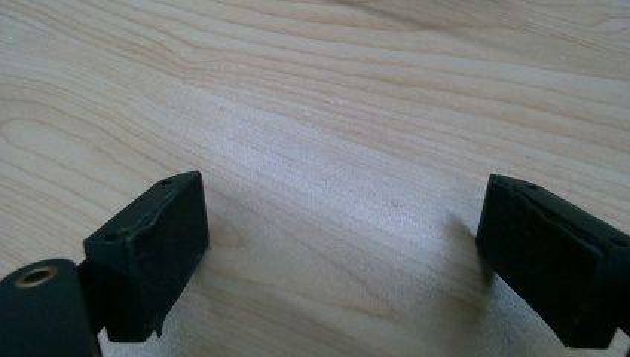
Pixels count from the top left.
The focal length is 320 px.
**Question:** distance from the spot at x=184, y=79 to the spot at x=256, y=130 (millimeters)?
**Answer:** 39 mm

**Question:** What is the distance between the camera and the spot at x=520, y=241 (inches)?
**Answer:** 2.9 in

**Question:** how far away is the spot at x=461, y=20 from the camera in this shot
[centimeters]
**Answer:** 14.5 cm

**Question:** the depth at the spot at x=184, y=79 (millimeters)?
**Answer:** 130 mm

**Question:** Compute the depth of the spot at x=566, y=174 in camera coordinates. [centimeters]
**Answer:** 11.1 cm

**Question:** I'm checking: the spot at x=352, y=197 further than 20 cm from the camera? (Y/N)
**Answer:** N

